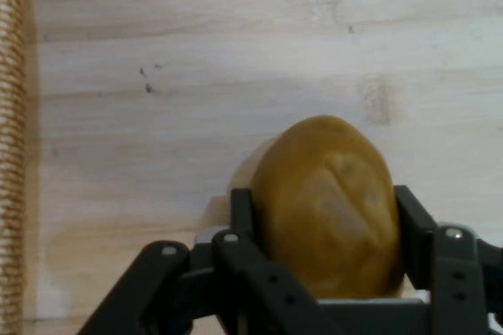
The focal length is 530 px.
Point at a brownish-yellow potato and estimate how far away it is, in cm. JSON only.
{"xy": [324, 204], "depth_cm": 15.7}
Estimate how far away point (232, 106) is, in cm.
23.5
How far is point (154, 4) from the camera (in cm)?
24.4
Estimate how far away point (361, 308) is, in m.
0.11
